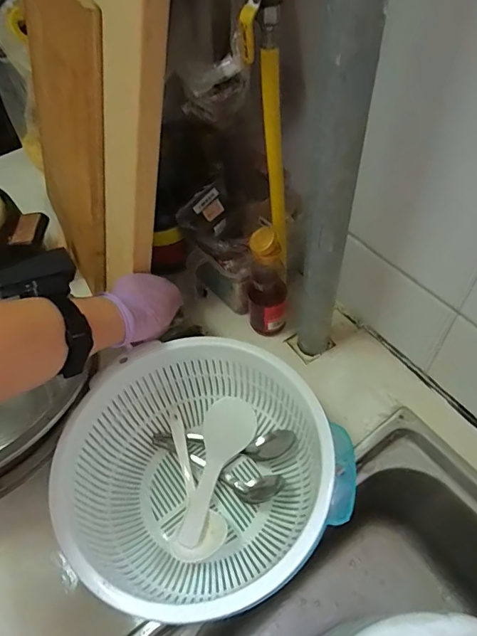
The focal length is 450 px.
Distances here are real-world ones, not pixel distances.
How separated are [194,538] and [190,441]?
0.358 ft

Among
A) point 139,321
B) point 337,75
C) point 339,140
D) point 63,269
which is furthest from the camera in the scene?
point 139,321

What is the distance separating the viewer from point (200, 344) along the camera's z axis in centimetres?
51.7

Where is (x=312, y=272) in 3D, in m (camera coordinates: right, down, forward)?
(0.081, -0.050, 0.493)

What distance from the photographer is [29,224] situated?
657 mm

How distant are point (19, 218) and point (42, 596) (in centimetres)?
49.0

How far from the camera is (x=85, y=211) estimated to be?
61.1cm

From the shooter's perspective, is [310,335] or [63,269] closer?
[63,269]

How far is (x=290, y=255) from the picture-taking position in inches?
23.67

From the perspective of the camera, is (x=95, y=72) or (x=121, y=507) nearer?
(x=95, y=72)

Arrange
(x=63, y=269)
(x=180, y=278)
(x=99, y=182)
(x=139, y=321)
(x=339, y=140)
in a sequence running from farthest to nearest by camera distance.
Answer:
(x=180, y=278) → (x=99, y=182) → (x=139, y=321) → (x=63, y=269) → (x=339, y=140)

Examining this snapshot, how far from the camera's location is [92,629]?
0.468m

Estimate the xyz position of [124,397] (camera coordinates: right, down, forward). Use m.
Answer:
(-0.134, 0.093, 0.525)

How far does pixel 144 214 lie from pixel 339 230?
0.209 m

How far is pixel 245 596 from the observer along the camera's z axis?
0.355 meters

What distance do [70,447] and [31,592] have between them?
178 mm

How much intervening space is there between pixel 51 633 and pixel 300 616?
0.331m

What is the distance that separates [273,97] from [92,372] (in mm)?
348

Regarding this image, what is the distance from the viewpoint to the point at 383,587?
2.129ft

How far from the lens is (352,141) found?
37.2cm

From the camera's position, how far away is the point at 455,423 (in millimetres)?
548

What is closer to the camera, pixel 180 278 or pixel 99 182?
pixel 99 182

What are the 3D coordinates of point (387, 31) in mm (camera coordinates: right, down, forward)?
(122, -235, 367)
